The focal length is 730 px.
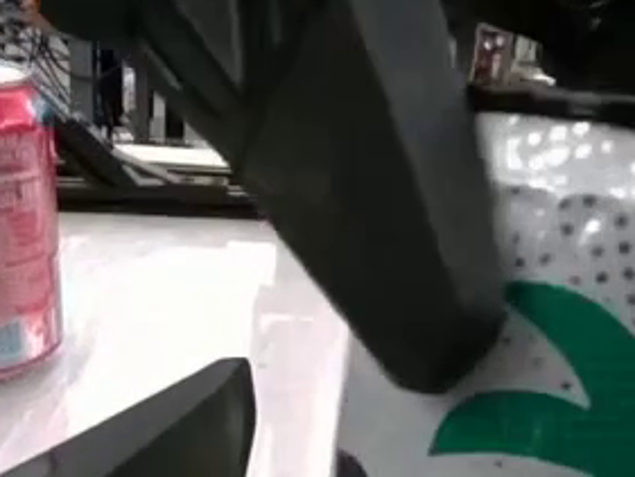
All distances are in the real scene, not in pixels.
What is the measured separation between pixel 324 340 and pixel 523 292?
0.323 m

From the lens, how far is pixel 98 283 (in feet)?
1.406

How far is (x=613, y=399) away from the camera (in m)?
0.061

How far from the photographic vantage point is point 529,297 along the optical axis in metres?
0.064

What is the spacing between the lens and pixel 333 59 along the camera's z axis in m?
0.071

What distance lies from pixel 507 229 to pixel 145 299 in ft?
1.202

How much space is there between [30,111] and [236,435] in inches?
9.05

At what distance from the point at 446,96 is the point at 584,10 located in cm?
8.6

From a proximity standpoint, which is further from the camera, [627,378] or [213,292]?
[213,292]

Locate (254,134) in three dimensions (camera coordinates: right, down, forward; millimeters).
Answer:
(-7, -12, 85)

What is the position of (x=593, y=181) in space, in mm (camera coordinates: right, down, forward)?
(25, -5, 64)

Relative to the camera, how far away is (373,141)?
0.220 feet

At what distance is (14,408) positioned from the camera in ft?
1.022

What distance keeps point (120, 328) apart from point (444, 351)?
0.340 m

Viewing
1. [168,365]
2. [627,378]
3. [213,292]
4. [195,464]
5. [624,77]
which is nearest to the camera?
[627,378]

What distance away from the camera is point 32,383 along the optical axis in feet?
1.078

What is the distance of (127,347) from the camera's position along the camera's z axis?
0.365m

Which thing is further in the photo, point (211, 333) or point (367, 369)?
point (211, 333)

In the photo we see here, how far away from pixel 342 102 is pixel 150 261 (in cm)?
40.9

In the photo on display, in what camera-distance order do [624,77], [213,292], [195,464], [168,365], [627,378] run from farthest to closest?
[213,292], [168,365], [624,77], [195,464], [627,378]

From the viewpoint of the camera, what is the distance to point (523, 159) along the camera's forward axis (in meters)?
0.068

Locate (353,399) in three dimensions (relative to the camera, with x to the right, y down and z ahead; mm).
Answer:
(4, 17, 78)

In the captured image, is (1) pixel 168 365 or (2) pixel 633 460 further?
(1) pixel 168 365
